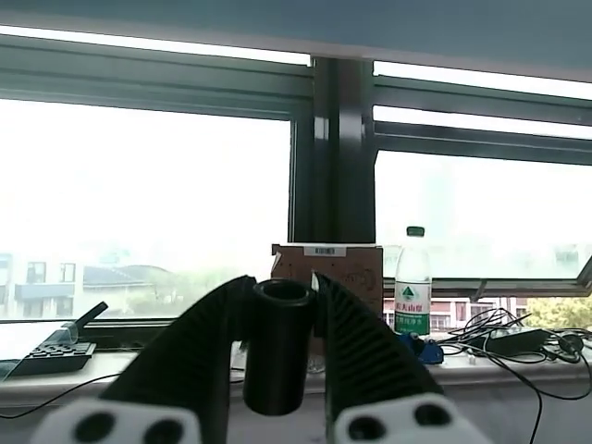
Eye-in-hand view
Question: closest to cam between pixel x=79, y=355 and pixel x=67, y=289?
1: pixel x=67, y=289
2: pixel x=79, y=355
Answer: 2

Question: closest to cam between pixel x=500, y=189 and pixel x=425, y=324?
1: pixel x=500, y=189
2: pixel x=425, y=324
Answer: 2

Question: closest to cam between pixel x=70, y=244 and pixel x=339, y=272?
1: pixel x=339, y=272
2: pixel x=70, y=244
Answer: 1

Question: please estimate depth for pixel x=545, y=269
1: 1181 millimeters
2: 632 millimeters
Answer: 1

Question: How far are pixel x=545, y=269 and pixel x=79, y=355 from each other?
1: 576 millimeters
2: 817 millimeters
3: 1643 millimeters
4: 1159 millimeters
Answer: 4

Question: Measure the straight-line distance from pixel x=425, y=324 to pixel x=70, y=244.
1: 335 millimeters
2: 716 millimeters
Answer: 2

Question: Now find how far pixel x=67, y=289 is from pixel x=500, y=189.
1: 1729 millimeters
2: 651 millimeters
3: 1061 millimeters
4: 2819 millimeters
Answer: 3

